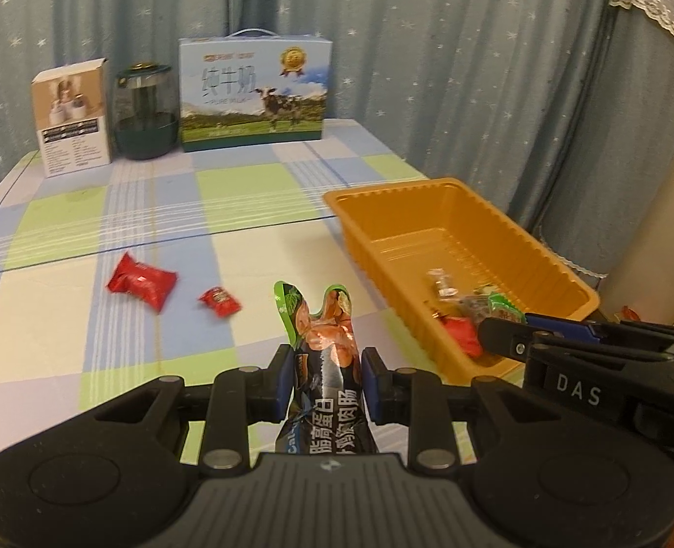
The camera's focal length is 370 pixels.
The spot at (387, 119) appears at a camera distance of 94.1 cm.
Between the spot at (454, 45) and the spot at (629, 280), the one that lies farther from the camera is the spot at (629, 280).
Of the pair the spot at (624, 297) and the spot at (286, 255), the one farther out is the spot at (624, 297).
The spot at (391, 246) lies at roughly 45.4 cm from the camera.
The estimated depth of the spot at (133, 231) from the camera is 41.0 cm.
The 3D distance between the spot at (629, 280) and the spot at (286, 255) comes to 159.5 cm.
